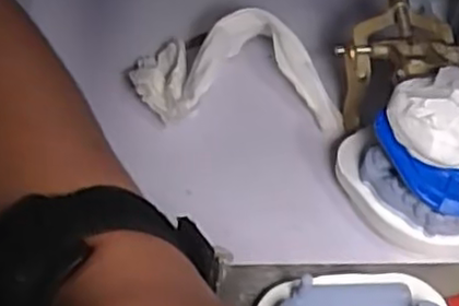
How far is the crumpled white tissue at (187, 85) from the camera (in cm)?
39.4
